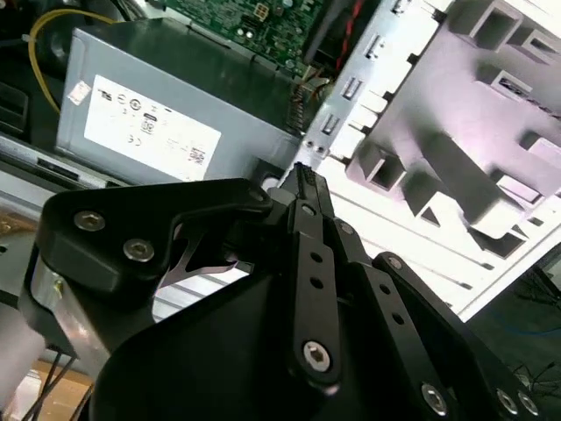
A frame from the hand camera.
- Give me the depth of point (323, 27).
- 177 millimetres
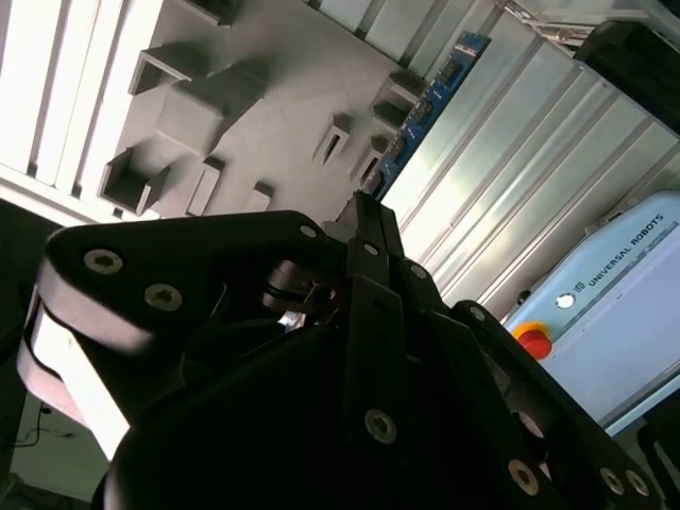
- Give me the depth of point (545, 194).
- 377 millimetres
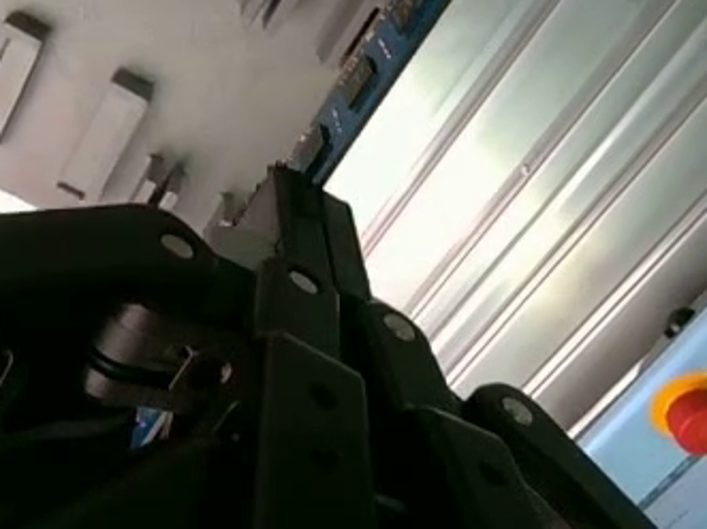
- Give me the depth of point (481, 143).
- 381 millimetres
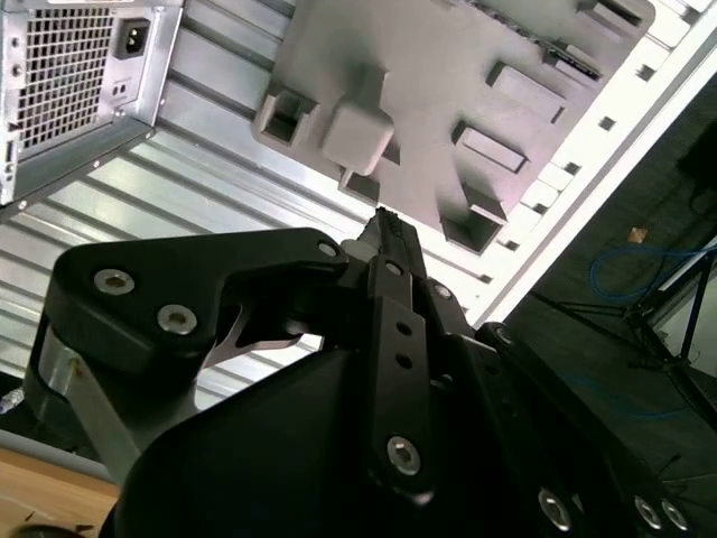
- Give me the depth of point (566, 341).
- 1457 millimetres
